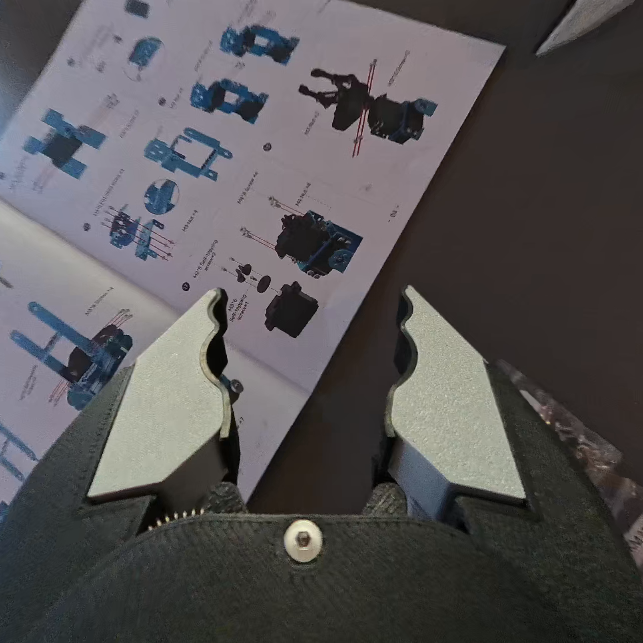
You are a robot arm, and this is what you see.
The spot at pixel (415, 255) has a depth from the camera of 16.8 centimeters.
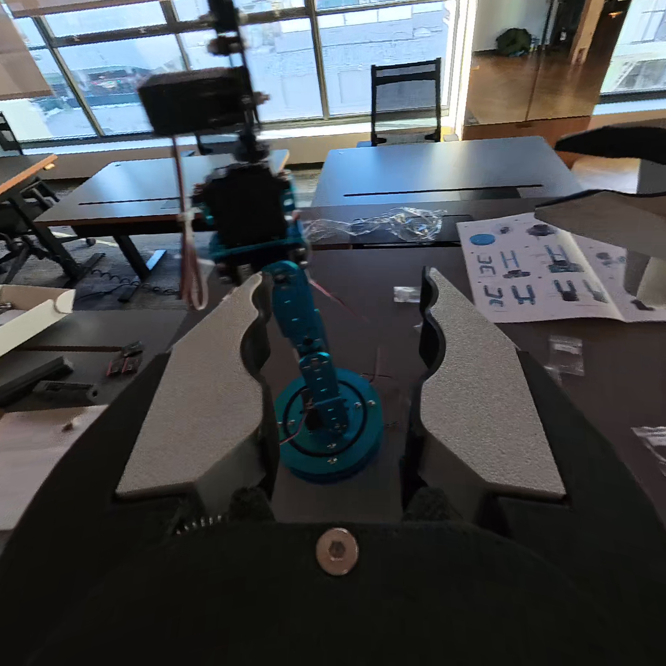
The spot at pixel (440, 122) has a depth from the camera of 216.3 centimeters.
